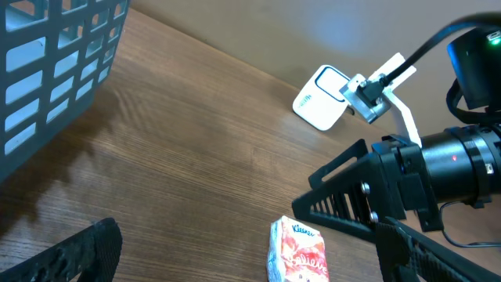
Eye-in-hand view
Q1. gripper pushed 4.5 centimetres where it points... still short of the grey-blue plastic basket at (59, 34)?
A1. Yes.

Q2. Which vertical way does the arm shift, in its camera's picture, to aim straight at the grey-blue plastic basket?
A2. Up.

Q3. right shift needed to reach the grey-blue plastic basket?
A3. No.

